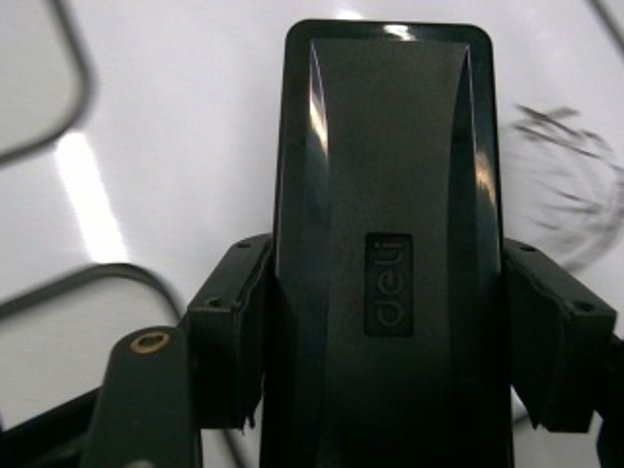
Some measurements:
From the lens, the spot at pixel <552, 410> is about 2.5 in away.
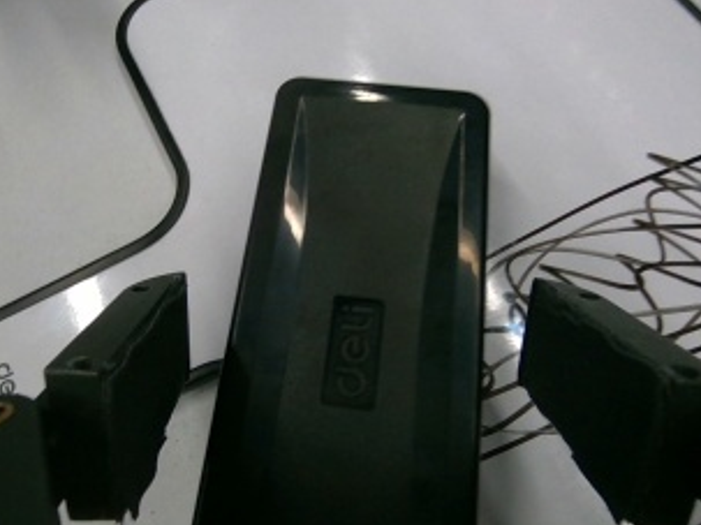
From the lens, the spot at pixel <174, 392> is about 3.3 in away.
